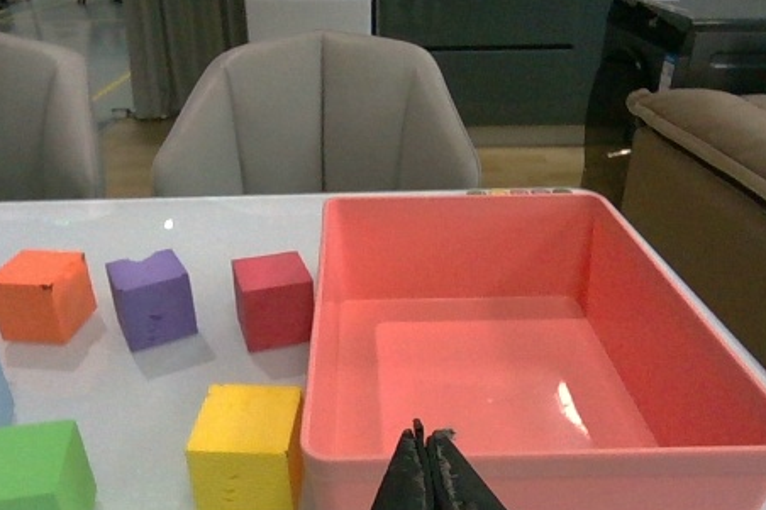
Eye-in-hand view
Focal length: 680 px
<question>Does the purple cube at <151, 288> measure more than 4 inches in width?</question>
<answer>No.</answer>
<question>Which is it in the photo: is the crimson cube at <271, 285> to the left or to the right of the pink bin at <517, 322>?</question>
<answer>Left.</answer>
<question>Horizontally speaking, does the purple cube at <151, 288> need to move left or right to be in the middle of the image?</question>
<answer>Right.</answer>
